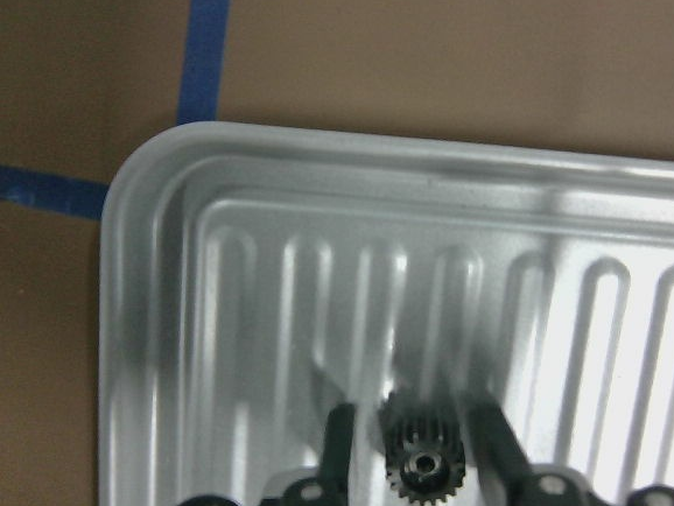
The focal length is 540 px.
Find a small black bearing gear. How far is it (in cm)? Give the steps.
Location: (426, 468)
Edges: (421, 405), (428, 501)
Apparent span = sqrt((428 - 421)^2 + (501 - 405)^2) = 96 px
Real span ≈ 2.5 cm
Depth = focal length * real span / apparent span = 540 * 2.5 / 96 = 14.1 cm
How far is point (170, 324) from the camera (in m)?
0.147
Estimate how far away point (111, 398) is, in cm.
15.0
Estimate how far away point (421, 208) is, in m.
0.143
